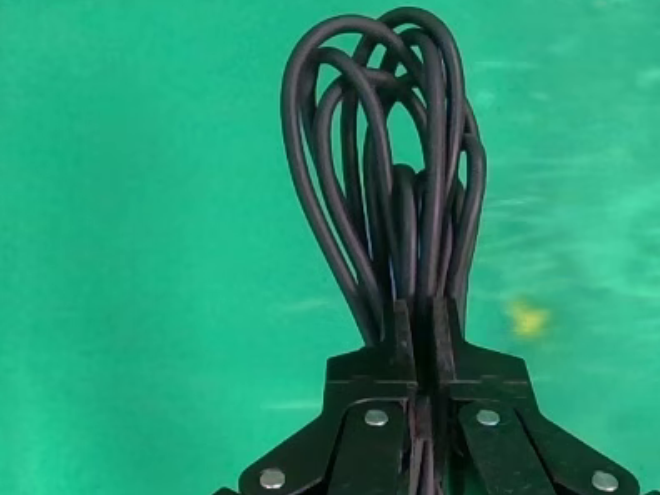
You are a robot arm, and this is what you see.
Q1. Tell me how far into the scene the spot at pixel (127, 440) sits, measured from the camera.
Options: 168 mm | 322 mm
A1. 322 mm

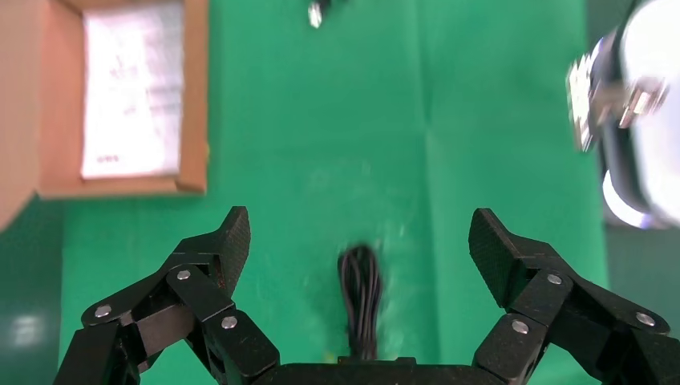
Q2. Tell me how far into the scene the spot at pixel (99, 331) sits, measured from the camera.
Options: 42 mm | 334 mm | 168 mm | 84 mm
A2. 84 mm

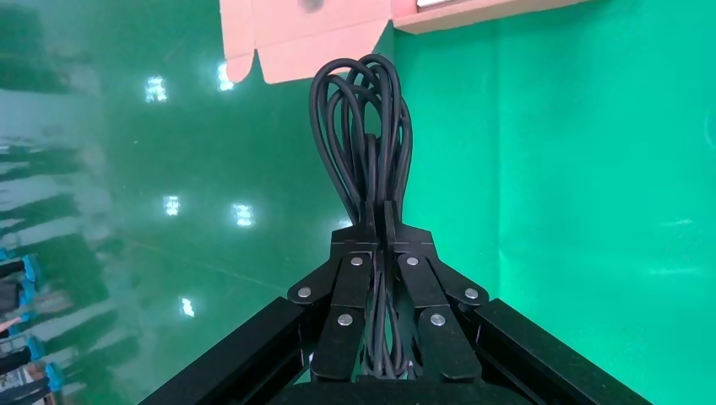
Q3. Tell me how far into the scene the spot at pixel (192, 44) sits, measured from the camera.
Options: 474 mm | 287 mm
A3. 474 mm

